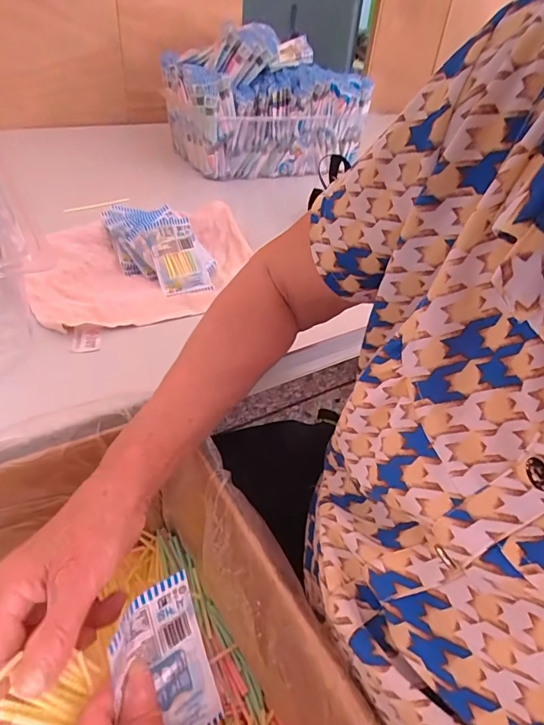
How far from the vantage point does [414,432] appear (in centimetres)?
24.8

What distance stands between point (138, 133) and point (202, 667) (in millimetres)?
1599

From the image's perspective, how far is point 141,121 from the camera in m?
1.463

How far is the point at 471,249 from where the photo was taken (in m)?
0.216

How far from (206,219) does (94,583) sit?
21.93 inches

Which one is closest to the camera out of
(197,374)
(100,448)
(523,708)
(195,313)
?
(523,708)

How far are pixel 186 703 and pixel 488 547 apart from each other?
0.677 feet

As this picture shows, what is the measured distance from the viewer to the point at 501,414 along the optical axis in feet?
0.701

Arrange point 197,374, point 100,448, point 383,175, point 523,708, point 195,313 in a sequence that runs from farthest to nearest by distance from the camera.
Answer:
point 195,313 → point 100,448 → point 197,374 → point 383,175 → point 523,708

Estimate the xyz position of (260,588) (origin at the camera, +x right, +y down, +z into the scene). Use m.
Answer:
(-0.008, 0.152, 0.301)

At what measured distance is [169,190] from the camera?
1.067 m

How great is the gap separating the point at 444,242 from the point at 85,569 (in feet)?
0.889

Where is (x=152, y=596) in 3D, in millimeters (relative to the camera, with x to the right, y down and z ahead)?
(-71, 138, 264)

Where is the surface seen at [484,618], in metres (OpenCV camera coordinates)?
(0.106, 0.127, 0.223)

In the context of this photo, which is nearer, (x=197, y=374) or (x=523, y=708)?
(x=523, y=708)

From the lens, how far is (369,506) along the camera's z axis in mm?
309

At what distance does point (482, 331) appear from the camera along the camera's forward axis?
22.1 centimetres

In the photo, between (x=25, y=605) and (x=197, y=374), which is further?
(x=197, y=374)

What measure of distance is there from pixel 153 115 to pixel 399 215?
146.9 cm

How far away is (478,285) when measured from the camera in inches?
8.63

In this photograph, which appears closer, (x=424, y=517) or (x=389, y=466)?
(x=424, y=517)

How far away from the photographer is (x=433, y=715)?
0.725 ft

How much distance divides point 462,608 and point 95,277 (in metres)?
0.541
